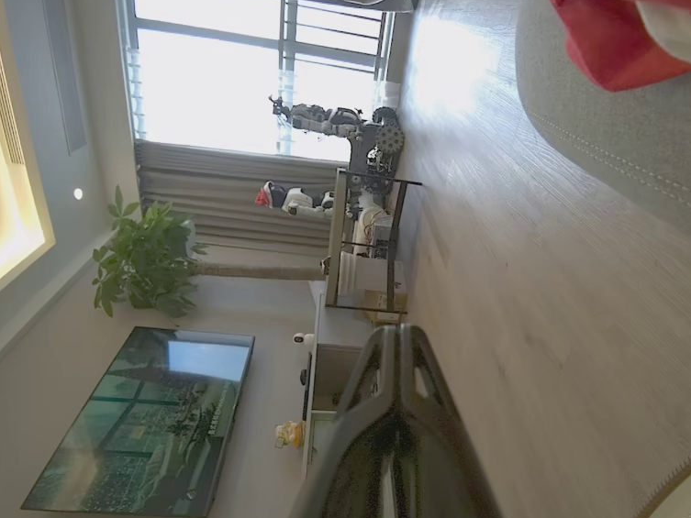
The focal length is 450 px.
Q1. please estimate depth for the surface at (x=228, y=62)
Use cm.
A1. around 383.7 cm

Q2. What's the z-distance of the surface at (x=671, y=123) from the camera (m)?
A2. around 0.242 m

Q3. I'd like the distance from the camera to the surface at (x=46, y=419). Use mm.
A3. around 2415 mm

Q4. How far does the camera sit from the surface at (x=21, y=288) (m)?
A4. around 3.231 m

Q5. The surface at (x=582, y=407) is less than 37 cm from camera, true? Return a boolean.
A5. false

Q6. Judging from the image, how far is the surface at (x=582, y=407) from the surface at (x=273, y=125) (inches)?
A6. around 142.9 in

